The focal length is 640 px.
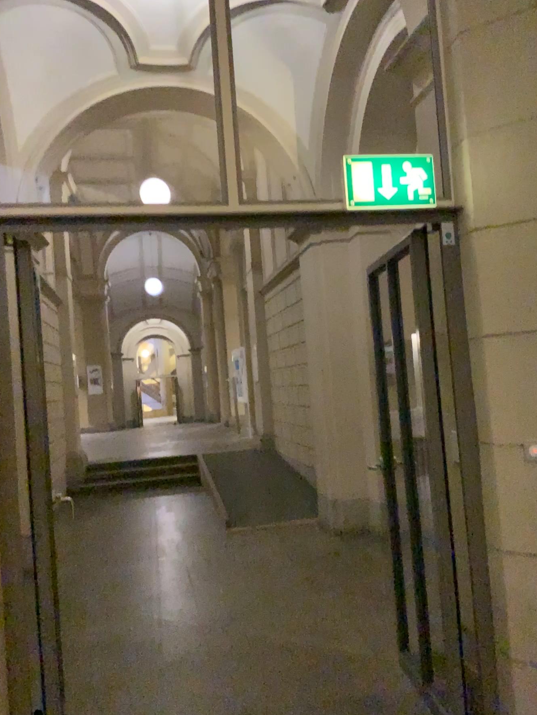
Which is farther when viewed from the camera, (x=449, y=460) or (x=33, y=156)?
(x=449, y=460)

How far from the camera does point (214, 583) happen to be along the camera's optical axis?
472cm

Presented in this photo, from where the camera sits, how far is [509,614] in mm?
2400

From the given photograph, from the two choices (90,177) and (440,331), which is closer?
(90,177)

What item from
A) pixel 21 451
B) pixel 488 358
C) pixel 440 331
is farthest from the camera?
pixel 440 331

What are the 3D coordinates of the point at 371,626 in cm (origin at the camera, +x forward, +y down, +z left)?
(376, 156, -60)

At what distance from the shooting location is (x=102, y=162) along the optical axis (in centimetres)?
237

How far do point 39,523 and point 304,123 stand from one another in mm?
1813

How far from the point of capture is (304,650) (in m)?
3.51

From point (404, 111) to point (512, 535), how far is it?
2.03 meters

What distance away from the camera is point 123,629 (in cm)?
401

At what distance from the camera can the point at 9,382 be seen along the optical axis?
7.41ft

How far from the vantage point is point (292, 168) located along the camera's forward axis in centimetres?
249

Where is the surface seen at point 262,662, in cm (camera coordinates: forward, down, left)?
(341, 160, 3)

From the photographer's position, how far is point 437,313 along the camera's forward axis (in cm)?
261

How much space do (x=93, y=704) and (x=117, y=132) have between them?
2603 millimetres

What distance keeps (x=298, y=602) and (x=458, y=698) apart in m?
1.62

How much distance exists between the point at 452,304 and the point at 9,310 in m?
1.68

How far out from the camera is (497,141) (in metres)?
2.36

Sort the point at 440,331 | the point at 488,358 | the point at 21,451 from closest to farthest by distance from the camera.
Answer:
1. the point at 21,451
2. the point at 488,358
3. the point at 440,331

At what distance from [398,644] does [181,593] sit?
6.20ft

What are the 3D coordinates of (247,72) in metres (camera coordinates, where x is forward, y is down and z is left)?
(2.50, -1.11, 0.08)

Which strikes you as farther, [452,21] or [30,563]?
[452,21]
